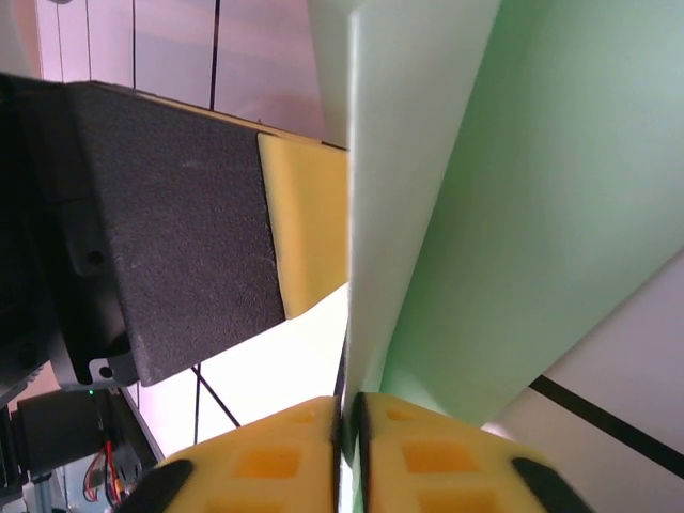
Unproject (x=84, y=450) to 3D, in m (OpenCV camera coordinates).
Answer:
(-0.212, 0.156, 0.344)

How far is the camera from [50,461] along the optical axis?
327mm

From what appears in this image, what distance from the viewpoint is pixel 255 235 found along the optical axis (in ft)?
0.252

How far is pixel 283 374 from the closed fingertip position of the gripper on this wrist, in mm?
71

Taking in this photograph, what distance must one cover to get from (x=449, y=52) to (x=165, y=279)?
6.6 centimetres

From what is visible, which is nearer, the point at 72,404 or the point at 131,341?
the point at 131,341

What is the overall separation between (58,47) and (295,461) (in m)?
0.457

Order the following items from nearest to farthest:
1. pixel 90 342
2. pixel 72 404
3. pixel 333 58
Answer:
pixel 90 342, pixel 333 58, pixel 72 404

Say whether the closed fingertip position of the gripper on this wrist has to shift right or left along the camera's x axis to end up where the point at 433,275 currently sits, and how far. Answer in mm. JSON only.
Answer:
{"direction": "right", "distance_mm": 20}

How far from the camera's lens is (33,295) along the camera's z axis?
0.085m

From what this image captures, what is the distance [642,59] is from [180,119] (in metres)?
0.076

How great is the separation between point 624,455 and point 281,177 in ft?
0.261

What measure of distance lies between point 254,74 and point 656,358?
14.2 cm

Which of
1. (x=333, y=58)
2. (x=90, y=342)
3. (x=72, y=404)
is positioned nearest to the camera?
(x=90, y=342)

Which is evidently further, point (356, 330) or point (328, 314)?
point (328, 314)

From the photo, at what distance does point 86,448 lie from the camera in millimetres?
344

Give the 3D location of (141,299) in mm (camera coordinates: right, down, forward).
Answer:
(-38, 7, 80)

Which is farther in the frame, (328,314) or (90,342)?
(328,314)

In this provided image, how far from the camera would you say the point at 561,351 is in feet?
0.270

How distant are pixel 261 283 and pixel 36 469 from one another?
0.363 metres

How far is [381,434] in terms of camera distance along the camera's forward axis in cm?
7.1

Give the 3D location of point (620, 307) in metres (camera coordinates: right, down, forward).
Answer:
(0.049, 0.008, 0.074)

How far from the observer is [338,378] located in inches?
5.33

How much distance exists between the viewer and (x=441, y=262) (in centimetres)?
10.0

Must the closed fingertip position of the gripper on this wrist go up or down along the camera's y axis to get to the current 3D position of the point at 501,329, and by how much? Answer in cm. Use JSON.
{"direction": "up", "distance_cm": 2.0}

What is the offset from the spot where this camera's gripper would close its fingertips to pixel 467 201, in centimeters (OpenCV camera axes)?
(2.6, -4.8, 0.0)

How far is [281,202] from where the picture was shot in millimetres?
75
